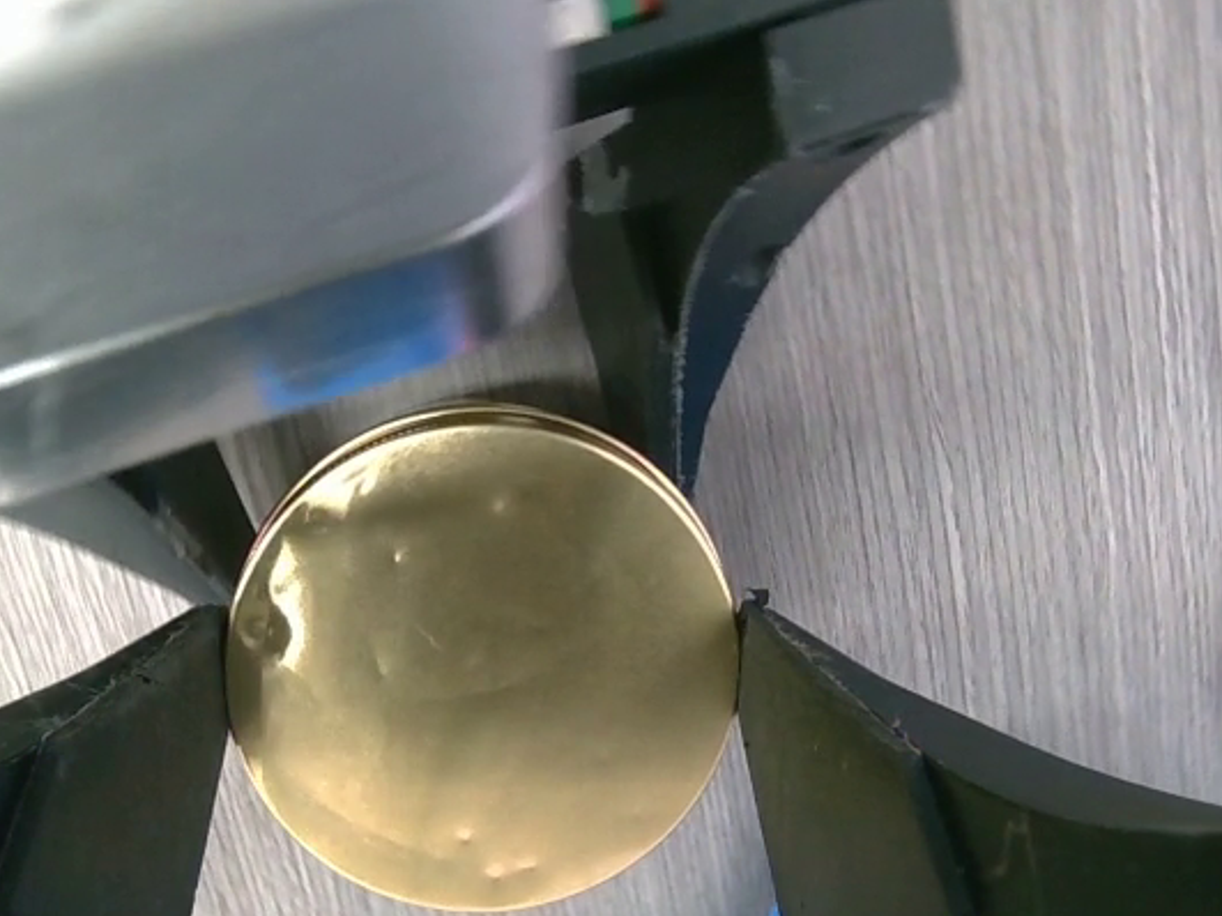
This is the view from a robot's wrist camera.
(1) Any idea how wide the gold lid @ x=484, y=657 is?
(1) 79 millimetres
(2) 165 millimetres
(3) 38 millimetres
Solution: 1
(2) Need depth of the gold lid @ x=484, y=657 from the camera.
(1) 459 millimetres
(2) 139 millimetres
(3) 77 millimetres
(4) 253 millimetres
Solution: 2
